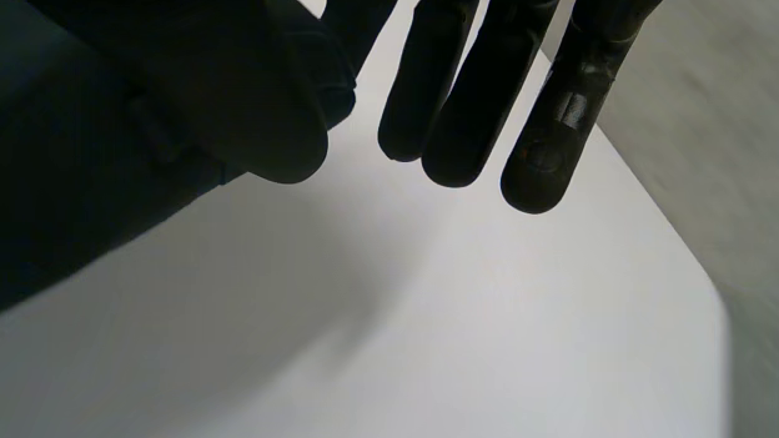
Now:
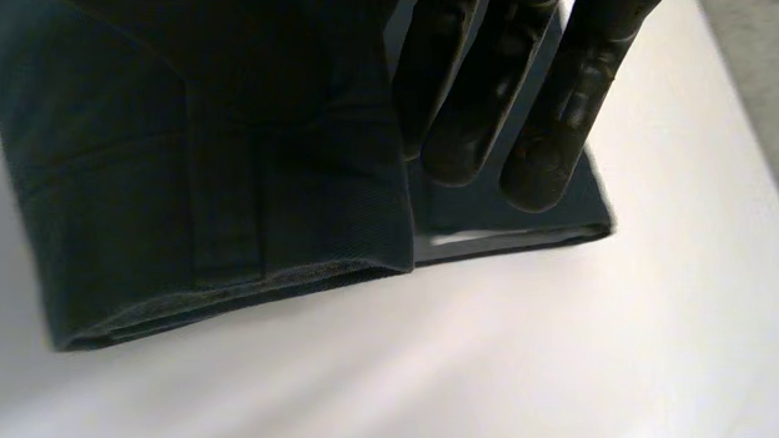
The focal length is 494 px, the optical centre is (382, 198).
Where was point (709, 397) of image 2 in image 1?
[594, 337]
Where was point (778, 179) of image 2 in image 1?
[607, 130]
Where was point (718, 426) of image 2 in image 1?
[610, 365]
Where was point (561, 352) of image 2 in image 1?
[410, 316]
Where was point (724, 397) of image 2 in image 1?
[609, 335]
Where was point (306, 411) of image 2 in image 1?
out of view
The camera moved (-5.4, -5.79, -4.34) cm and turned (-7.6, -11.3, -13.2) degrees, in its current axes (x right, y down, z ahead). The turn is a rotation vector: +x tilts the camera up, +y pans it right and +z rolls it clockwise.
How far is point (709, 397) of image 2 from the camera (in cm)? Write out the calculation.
Match in image 1: (594, 337)
Lens distortion: small
Without the rotation = (594, 337) rotated by (7.6, 11.3, 13.2) degrees = (676, 338)
Parallax in y = 338 - 397 = -59 px
Pixels from centre = 338 - 198 = 140 px
Depth = (focal length · move down - pixels from centre · move ahead) / parallax = (494 · (-5.79) - 140 · (-4.34)) / (-59) = (-2860.26 - (-607.6)) / (-59) = -2252.66 / (-59) = 38.2 cm
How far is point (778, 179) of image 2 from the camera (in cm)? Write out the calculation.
Match in image 1: (607, 130)
Lens distortion: small
Without the rotation = (607, 130) rotated by (7.6, 11.3, 13.2) degrees = (764, 123)
Parallax in y = 123 - 179 = -56 px
Pixels from centre = 123 - 198 = -75 px
Depth = (focal length · move down - pixels from centre · move ahead) / parallax = (494 · (-5.79) - (-75) · (-4.34)) / (-56) = (-2860.26 - 325.5) / (-56) = -3185.76 / (-56) = 56.9 cm
